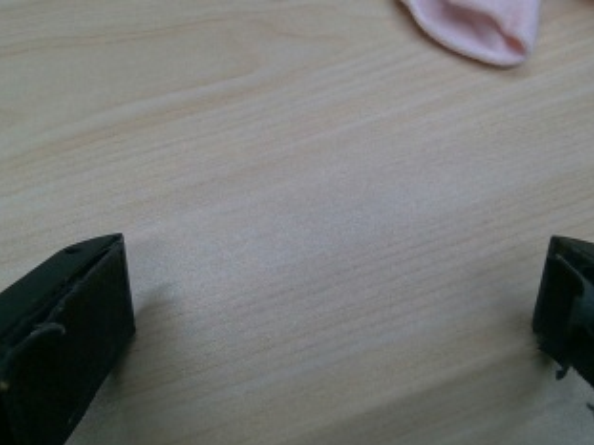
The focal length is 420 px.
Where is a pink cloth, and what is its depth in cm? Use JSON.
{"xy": [486, 29], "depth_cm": 13.1}
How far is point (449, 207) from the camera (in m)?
0.110
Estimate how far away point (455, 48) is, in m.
0.135
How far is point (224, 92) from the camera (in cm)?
12.8
